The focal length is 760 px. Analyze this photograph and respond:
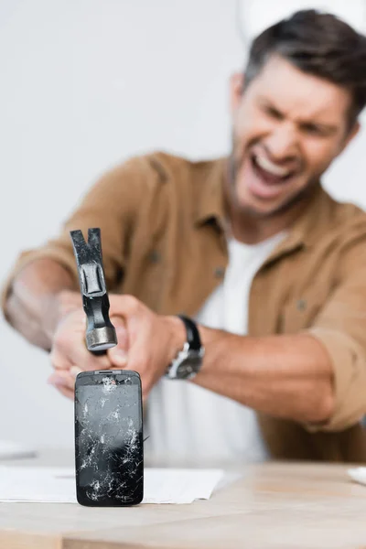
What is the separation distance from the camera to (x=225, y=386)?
4.50 feet

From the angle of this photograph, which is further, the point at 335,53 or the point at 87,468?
the point at 335,53

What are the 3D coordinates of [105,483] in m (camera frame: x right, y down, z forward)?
(-0.07, 0.20, 0.73)

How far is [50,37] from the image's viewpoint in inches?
127

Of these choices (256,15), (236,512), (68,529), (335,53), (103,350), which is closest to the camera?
(68,529)

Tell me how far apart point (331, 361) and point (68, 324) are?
541 mm

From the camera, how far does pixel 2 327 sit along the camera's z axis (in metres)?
3.12

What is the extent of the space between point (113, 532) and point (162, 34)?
288 centimetres

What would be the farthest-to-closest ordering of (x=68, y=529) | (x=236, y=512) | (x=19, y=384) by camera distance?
1. (x=19, y=384)
2. (x=236, y=512)
3. (x=68, y=529)

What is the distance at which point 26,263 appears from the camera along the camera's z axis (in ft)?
5.24

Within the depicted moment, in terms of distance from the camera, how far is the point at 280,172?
181cm

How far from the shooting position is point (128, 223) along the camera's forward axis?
74.6 inches

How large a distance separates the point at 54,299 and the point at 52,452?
1.21 ft

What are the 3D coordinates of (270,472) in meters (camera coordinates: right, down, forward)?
(0.14, 0.31, 1.19)

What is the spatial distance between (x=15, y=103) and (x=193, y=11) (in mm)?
849

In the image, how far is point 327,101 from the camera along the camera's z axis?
1809 mm

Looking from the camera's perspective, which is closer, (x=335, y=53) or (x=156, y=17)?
(x=335, y=53)

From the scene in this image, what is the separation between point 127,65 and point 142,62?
63mm

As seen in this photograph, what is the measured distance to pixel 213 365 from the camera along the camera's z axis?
4.38 feet

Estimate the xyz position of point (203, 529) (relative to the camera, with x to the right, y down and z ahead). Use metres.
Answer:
(0.02, 0.21, 0.61)

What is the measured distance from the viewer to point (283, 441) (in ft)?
5.83

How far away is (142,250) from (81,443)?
1.17m
